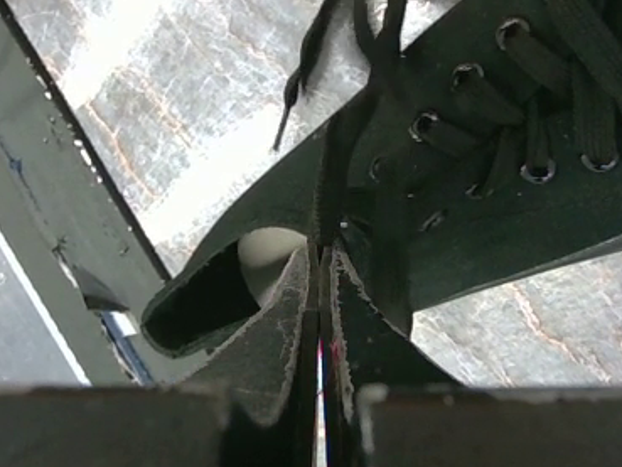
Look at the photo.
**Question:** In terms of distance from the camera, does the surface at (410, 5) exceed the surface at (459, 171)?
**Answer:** Yes.

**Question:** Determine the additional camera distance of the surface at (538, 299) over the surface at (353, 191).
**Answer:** 4.7 cm behind.

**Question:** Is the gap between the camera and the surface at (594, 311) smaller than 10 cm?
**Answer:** No.

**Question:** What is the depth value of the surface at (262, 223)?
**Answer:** It's roughly 20.7 cm from the lens.

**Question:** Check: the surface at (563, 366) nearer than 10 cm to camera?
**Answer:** No.

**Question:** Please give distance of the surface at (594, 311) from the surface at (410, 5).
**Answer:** Just about 12.0 cm.

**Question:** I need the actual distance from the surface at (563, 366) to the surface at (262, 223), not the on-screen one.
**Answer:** 11.9 cm

